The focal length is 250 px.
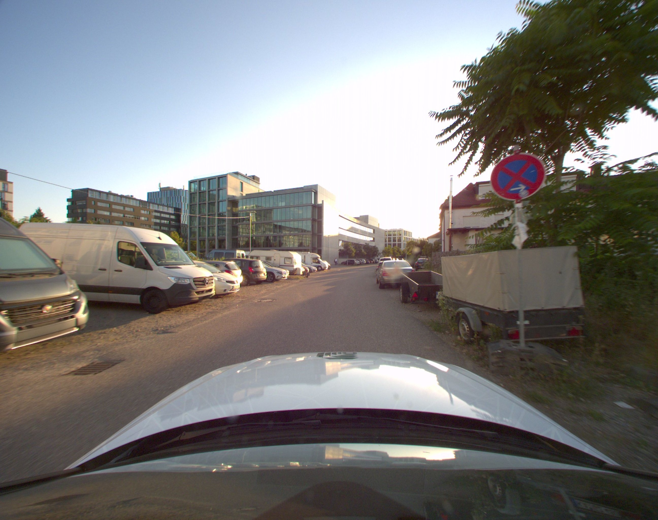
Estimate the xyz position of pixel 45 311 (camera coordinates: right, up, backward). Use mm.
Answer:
(-4784, -874, -4089)

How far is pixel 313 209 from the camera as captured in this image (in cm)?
6135

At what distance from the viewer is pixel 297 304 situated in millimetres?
8705

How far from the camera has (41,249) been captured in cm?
494

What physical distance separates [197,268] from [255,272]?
21.9 ft

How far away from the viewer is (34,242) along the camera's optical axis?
493 centimetres

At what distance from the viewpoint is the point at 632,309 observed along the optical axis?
4.59 metres

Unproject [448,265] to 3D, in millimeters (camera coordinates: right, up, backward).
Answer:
(2482, -153, -5324)

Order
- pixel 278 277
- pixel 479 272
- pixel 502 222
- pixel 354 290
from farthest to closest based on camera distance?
pixel 278 277 > pixel 354 290 > pixel 502 222 > pixel 479 272

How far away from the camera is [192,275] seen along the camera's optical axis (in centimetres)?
754

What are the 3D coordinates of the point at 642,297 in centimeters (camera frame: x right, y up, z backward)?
(662, -84, -529)

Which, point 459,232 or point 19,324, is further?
point 459,232

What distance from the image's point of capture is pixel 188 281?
297 inches

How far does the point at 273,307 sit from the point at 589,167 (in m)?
7.97

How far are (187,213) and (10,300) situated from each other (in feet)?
272

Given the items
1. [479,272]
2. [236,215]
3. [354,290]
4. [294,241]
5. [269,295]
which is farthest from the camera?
[236,215]

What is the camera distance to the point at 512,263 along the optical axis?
3.64m

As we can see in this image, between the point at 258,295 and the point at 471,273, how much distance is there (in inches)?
351

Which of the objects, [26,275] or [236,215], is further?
[236,215]

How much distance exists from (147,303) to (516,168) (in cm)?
908

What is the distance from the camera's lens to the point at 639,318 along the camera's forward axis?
4.07 m

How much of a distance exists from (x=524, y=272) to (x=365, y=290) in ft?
28.6
